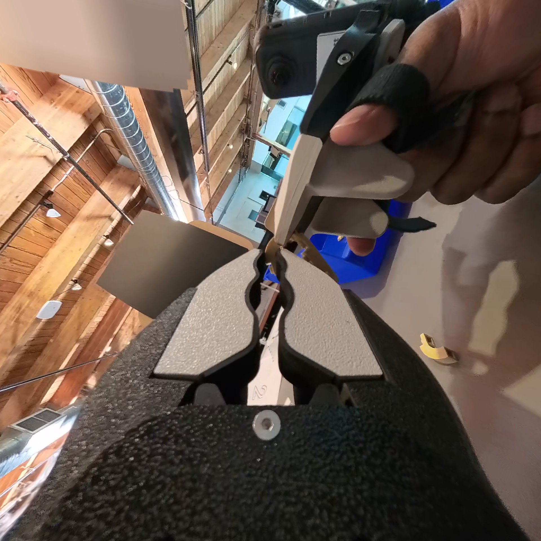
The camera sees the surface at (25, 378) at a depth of three hundred fifty-seven centimetres.
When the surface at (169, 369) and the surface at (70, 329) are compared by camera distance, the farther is the surface at (70, 329).
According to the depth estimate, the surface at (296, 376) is seven centimetres from the camera.
